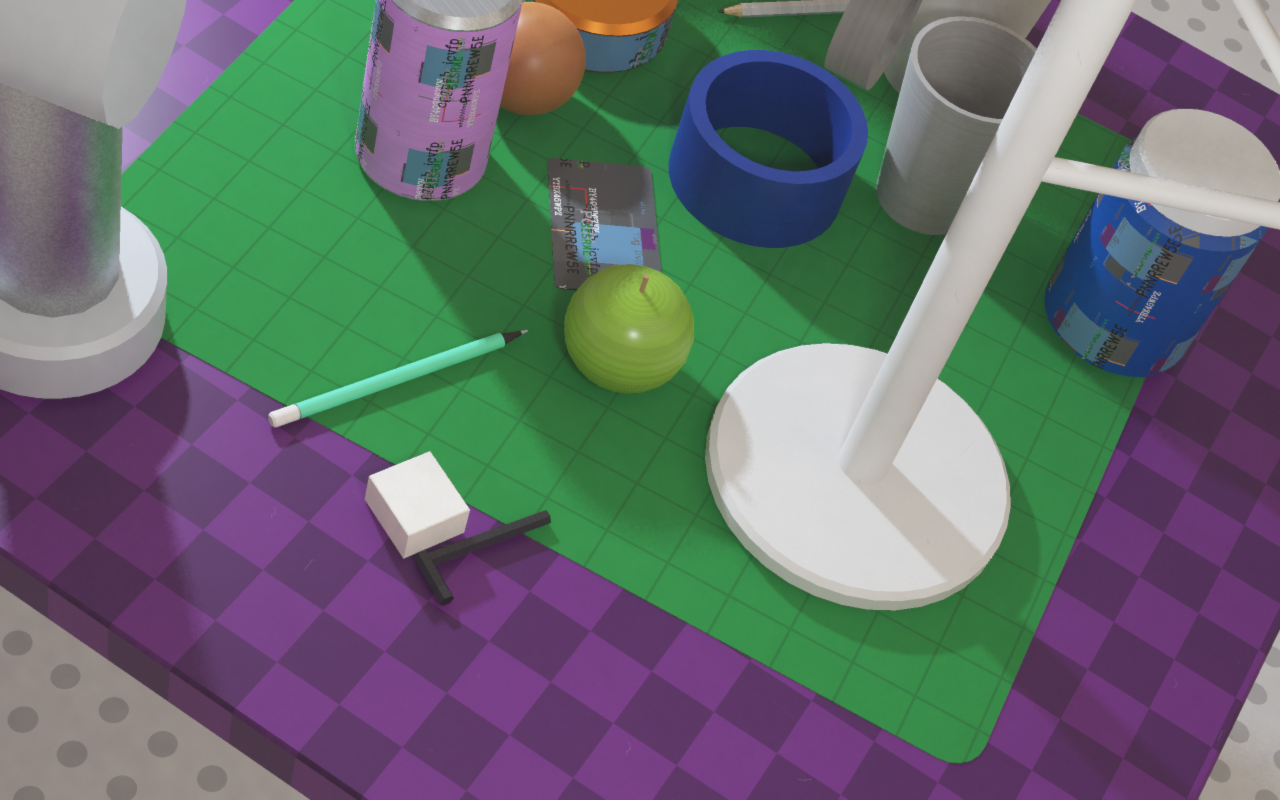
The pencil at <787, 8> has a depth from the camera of 115.9 centimeters.
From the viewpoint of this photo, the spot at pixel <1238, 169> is 97.9 centimeters away.
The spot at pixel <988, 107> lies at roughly 107.6 centimeters from the camera.
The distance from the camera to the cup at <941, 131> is 102.0 centimeters.
